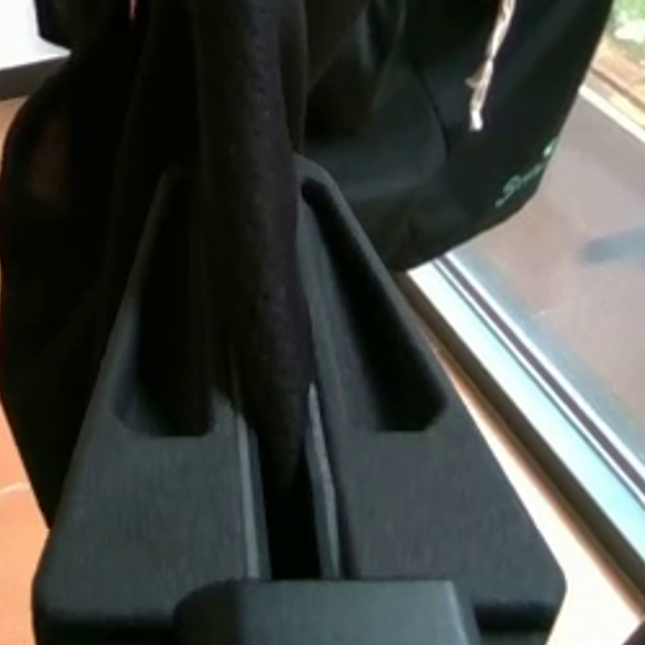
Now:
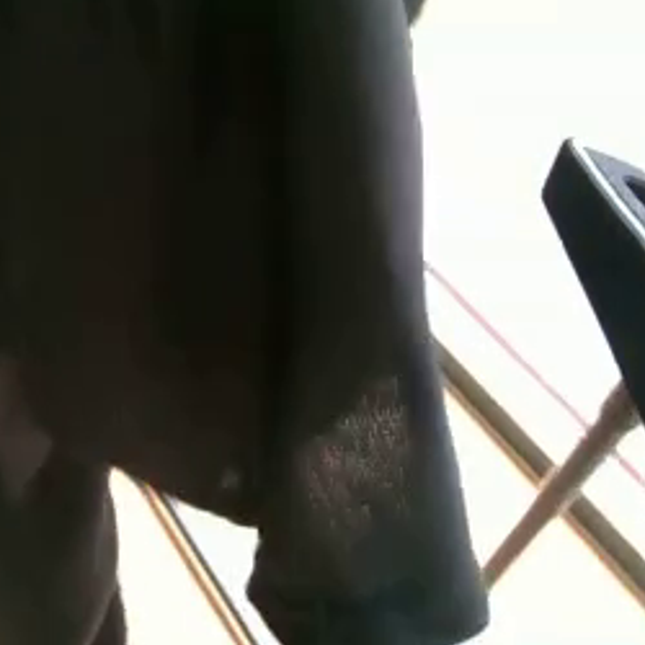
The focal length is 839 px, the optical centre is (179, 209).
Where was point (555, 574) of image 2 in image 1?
out of view
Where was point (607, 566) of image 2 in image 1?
out of view
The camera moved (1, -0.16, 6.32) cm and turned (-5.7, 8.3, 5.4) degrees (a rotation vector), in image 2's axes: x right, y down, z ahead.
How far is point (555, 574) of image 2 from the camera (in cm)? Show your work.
In image 1: out of view, so can't triangulate
Depth ≈ 109.8 cm
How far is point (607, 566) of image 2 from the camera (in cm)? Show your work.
In image 1: out of view, so can't triangulate
Depth ≈ 111.0 cm
